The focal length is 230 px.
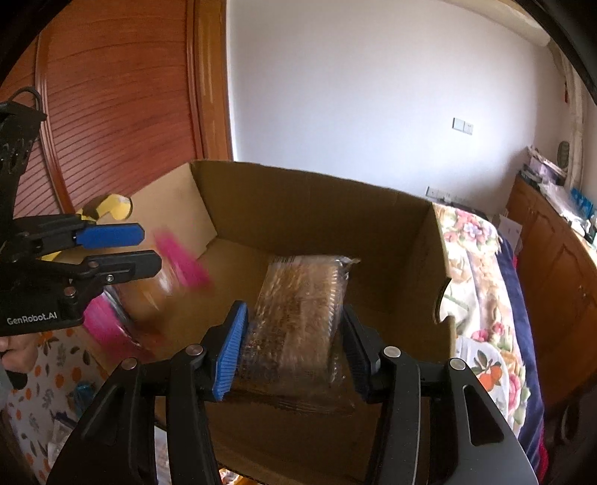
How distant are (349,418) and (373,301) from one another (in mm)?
137

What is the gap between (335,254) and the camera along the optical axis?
267 millimetres

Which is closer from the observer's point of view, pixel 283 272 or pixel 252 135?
pixel 283 272

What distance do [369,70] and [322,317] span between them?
1.77m

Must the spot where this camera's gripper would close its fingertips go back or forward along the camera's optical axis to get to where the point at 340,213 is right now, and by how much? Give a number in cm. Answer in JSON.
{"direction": "forward", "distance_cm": 10.5}

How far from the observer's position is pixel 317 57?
4.133ft

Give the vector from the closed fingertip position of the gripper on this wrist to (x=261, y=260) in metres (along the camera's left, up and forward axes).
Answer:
(0.041, 0.019, 0.168)

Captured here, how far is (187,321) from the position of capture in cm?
21.1

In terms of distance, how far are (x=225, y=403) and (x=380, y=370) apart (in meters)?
0.15

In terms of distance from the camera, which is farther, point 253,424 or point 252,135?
point 252,135

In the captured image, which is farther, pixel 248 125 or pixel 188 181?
pixel 248 125

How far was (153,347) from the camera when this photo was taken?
0.18m

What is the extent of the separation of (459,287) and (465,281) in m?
0.05

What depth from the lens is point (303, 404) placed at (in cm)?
7.1

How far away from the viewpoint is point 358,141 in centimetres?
157.5

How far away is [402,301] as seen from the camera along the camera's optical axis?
0.19 metres

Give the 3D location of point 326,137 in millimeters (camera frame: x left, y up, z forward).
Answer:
(-268, 866, 1654)

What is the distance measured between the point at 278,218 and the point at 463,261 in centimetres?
75.8

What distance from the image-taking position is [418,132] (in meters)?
1.33

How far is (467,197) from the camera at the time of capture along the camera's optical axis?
4.650ft

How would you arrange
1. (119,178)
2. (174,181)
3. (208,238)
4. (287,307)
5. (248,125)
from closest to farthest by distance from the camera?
(287,307) → (174,181) → (208,238) → (119,178) → (248,125)

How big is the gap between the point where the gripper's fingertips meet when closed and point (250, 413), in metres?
0.10

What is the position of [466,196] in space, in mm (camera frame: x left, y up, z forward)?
(-1391, 406, 1414)

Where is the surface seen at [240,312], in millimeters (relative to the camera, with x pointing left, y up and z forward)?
(23, -29, 96)

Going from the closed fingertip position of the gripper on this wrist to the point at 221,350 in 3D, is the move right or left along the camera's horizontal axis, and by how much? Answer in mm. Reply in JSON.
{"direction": "left", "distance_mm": 26}

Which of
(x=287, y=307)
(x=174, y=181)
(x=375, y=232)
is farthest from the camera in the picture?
(x=174, y=181)

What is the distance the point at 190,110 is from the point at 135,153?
344mm
